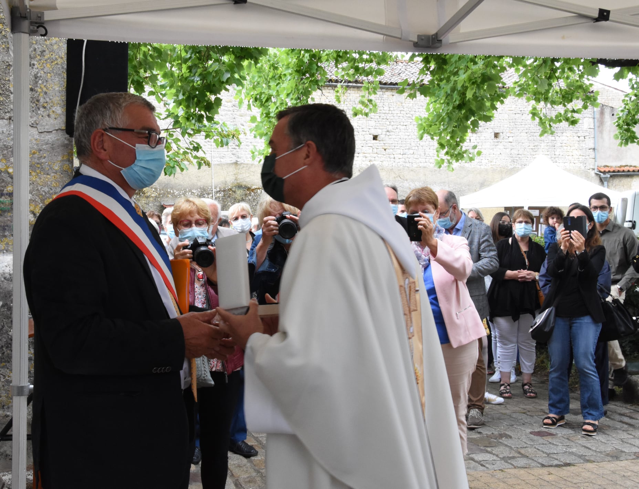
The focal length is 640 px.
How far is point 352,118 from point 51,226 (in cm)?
2240

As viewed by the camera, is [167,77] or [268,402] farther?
[167,77]

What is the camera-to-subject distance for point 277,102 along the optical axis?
1177 cm

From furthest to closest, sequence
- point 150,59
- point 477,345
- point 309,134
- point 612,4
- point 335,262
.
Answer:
point 150,59, point 477,345, point 612,4, point 309,134, point 335,262

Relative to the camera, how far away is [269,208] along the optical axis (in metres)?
4.66

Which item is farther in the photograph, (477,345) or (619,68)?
(619,68)

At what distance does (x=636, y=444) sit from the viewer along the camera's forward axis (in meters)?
5.76

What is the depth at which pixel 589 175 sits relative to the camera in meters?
28.5

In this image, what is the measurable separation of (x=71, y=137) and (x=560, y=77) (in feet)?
27.7

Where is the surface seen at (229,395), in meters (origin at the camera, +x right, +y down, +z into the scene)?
(-0.52, 0.87, 3.70)

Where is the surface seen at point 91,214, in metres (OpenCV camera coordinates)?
(-0.75, -0.10, 2.10)

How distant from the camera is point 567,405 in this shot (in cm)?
631

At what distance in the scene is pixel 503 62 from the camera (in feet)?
31.9

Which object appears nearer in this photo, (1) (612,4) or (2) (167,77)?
(1) (612,4)

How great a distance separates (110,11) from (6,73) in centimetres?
107

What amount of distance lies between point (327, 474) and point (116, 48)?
292 centimetres

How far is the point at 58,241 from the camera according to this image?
2012mm

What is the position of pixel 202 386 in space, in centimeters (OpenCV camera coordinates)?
(-60, 73, 332)

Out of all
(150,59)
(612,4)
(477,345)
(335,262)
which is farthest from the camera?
(150,59)

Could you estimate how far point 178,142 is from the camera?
419 inches

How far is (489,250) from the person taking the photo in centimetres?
646

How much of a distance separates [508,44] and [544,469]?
10.6ft

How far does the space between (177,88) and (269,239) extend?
4668 mm
